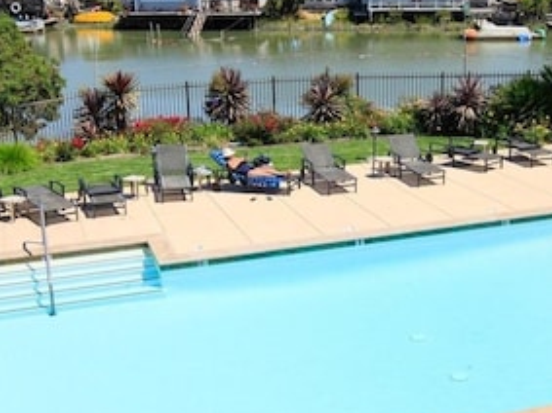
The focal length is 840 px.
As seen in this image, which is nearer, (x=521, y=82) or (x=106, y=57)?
(x=521, y=82)

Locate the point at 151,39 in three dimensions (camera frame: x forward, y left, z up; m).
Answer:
(58.82, 8.47, 11.47)

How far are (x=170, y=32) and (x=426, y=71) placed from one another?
92.5 ft

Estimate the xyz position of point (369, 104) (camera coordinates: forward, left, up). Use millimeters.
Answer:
(20167, -2271, 2477)

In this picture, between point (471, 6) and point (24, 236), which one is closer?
point (24, 236)

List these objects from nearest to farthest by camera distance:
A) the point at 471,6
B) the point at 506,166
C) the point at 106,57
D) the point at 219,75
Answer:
the point at 506,166, the point at 219,75, the point at 106,57, the point at 471,6

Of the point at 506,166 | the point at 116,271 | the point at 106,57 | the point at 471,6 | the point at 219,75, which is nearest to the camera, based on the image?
the point at 116,271

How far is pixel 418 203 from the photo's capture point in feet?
46.8

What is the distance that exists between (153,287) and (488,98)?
10.3 meters

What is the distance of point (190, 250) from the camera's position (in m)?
12.4

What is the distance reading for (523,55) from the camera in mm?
45939

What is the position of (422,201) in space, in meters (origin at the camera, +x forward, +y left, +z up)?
(14.39, -2.54, 0.09)

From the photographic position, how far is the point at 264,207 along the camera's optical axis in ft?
47.3

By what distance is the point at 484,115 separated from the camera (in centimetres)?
1891

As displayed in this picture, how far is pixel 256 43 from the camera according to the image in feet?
182

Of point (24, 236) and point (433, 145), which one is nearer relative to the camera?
point (24, 236)

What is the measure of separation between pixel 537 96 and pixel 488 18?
42725mm

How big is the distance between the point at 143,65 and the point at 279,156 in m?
30.1

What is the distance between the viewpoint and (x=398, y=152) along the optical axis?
53.2ft

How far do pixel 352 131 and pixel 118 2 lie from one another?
198 ft

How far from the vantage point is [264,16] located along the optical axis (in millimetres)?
63056

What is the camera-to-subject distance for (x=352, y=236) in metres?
12.6

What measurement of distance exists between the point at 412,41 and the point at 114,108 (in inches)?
1487
